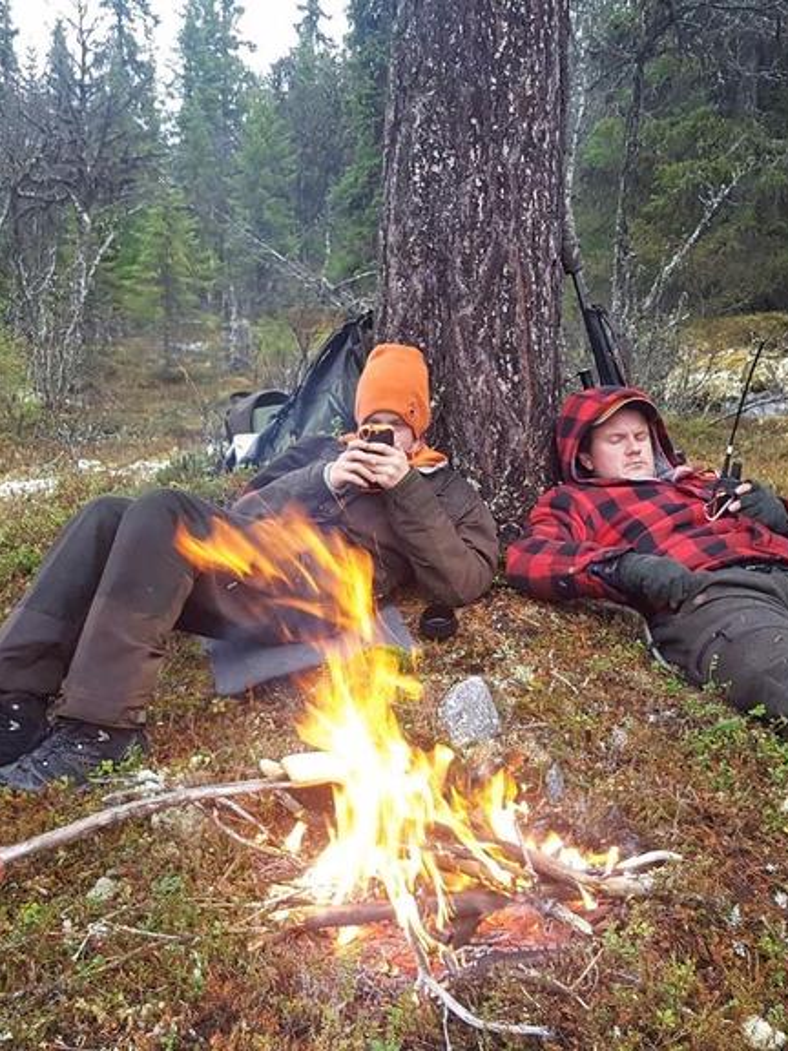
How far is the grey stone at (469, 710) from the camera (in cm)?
384.6
